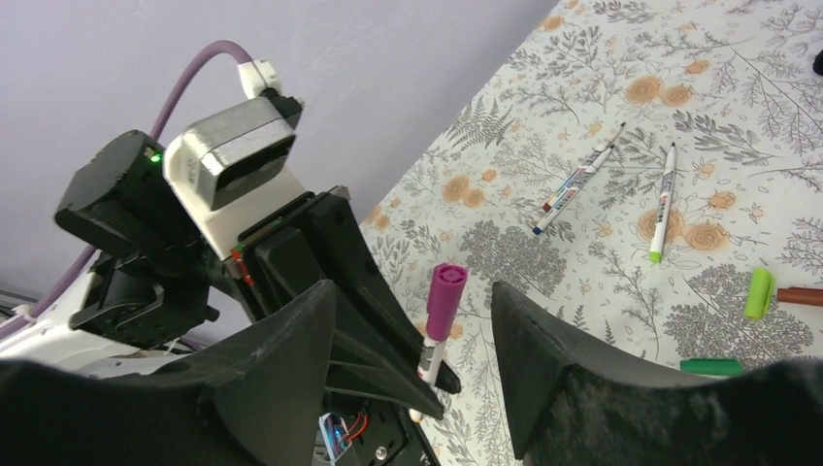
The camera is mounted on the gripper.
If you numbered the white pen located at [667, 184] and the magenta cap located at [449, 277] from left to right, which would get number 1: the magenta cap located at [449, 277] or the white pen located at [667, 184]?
the magenta cap

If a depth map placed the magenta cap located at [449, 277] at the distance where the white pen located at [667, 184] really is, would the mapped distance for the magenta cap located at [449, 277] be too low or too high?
too high

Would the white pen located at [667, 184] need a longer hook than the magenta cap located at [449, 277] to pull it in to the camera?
yes

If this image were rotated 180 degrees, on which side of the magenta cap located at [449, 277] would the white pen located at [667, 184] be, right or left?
left

